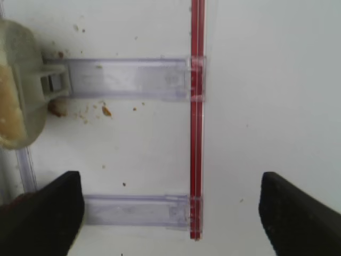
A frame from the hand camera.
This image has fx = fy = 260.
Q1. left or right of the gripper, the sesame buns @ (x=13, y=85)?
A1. Left.

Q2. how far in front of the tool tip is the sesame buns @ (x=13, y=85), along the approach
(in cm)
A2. 4.8 cm forward.

